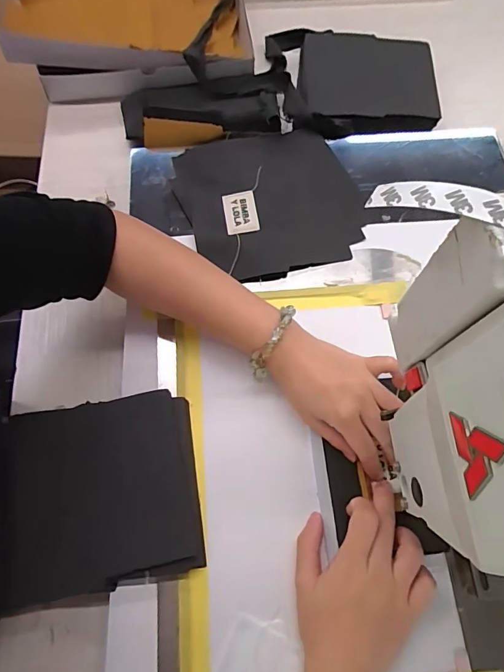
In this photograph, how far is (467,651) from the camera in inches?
12.83

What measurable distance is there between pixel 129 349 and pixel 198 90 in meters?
0.367

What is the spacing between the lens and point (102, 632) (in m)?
0.346

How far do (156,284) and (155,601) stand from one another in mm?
262

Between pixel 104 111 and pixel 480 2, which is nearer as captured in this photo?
pixel 104 111

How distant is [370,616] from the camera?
0.976 ft

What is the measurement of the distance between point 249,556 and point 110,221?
1.034ft

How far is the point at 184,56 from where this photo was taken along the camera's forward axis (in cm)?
52.2

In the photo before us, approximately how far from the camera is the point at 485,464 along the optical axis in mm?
179

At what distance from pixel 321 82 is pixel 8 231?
54.6 cm

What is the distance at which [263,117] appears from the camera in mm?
508

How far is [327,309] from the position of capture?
1.419ft

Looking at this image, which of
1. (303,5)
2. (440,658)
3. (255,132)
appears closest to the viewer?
(440,658)

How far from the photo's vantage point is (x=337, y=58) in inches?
24.05

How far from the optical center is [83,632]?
13.62 inches

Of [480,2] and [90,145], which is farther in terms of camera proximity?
[480,2]

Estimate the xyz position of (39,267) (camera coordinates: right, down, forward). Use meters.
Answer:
(-0.177, -0.057, 0.344)

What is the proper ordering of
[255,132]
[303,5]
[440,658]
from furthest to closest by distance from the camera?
[303,5], [255,132], [440,658]

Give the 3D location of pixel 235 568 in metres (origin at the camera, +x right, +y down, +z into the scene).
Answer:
(-0.014, 0.195, 0.348)

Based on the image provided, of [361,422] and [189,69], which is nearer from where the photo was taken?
[361,422]

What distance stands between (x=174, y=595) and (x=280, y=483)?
12.4cm

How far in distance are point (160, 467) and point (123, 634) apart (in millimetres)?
129

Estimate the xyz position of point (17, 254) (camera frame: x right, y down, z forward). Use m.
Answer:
(-0.185, -0.064, 0.327)
